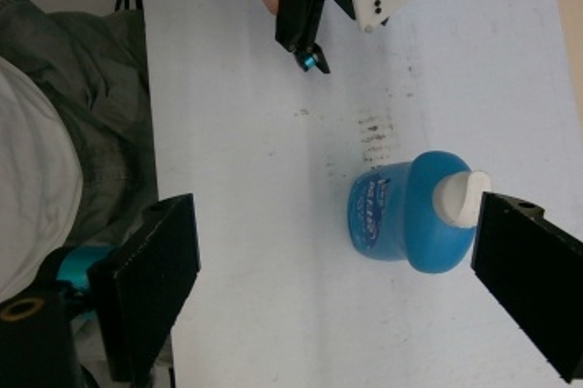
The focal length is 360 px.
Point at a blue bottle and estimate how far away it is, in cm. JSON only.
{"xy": [415, 200], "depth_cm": 23.1}
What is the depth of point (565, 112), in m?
0.436
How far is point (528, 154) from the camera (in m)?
0.424
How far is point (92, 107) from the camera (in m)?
0.402
